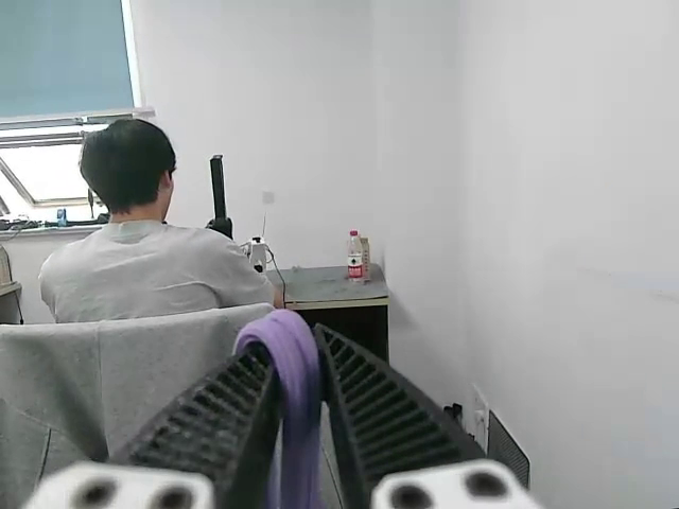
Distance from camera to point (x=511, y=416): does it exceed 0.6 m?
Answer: yes
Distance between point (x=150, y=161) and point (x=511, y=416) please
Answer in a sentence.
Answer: My estimate is 1.12 m.
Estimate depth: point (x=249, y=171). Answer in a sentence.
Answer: Point (x=249, y=171) sits about 2.13 m away.
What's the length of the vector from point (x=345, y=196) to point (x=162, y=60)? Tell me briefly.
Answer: Straight line: 0.99 m.
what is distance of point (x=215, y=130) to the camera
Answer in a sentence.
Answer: It's 2.12 m away.
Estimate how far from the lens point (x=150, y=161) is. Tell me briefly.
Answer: About 1.00 m from the camera.
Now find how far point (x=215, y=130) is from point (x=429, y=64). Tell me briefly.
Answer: Around 0.96 m.
